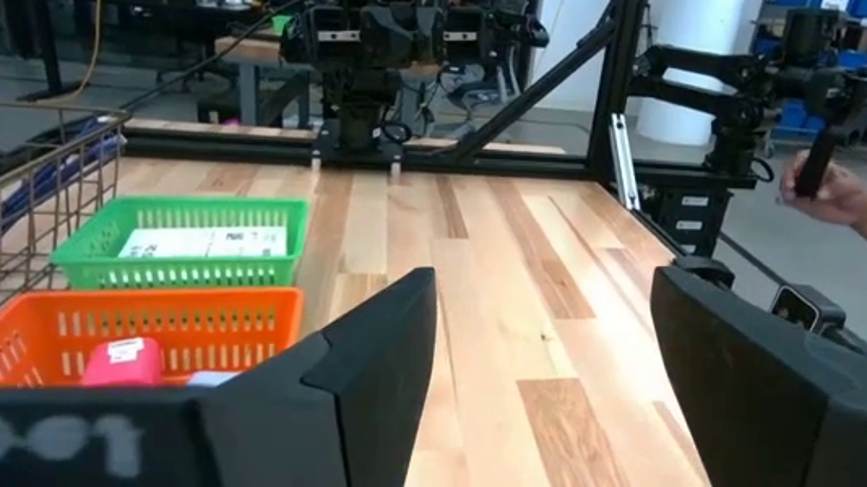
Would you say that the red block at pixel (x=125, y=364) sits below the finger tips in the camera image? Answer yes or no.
Yes.
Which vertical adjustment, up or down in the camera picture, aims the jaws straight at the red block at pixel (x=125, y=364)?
Down.
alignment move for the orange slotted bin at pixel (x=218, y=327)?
18.5 cm to the left and 12.7 cm down.
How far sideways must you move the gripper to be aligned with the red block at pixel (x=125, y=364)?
21.4 cm to the left.
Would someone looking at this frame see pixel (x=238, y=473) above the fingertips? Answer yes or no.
No.
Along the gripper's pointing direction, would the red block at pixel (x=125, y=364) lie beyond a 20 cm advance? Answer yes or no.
No.
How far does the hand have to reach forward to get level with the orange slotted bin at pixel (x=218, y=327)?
17.8 cm.
